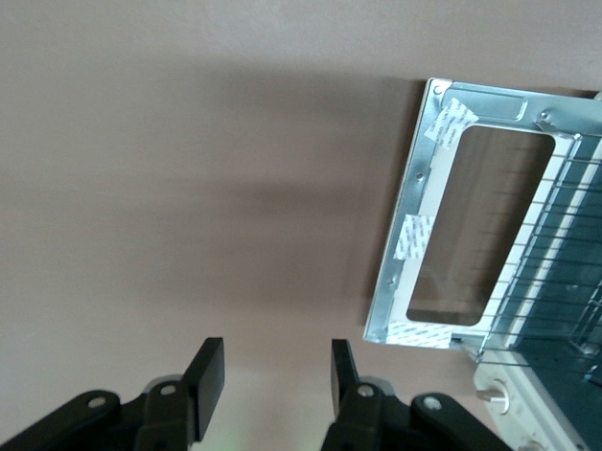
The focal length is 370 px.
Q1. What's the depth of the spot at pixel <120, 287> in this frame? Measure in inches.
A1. Around 16.8 inches.

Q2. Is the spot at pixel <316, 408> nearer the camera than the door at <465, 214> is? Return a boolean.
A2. False

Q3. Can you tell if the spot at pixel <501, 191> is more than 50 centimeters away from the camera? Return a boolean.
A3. False

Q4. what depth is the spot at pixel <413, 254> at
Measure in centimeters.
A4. Around 37.6 centimeters.

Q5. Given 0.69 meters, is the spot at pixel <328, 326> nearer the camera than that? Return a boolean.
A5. True

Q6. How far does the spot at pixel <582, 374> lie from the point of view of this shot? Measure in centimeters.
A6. Around 38.4 centimeters.

